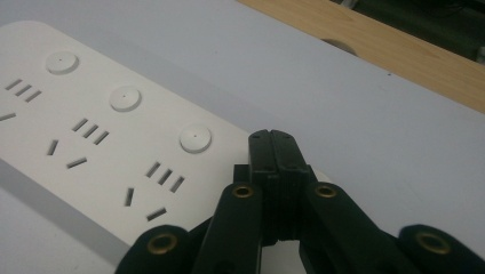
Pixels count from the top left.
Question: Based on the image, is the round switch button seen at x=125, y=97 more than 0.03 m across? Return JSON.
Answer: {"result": false}

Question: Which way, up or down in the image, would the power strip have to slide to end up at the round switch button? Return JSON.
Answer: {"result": "up"}

